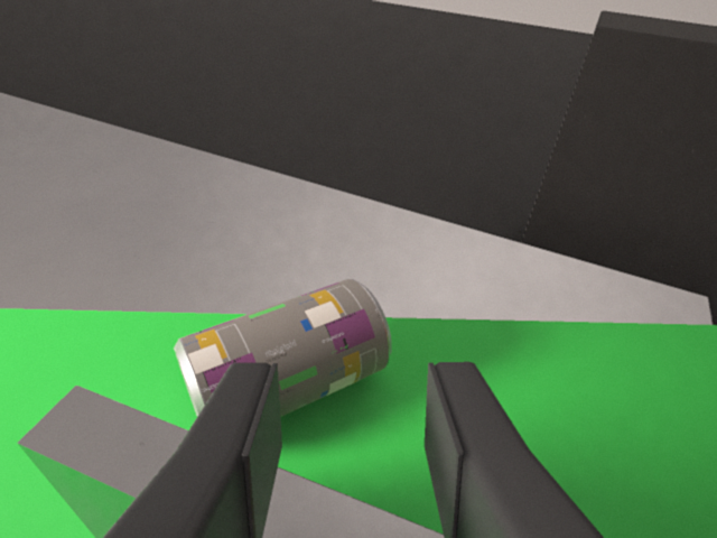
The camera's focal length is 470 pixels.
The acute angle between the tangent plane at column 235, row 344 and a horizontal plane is 8 degrees.
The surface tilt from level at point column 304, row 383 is 73 degrees.
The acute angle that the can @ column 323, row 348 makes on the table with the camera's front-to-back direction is 57 degrees.
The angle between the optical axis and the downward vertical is 49 degrees.
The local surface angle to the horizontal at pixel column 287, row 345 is 29 degrees.
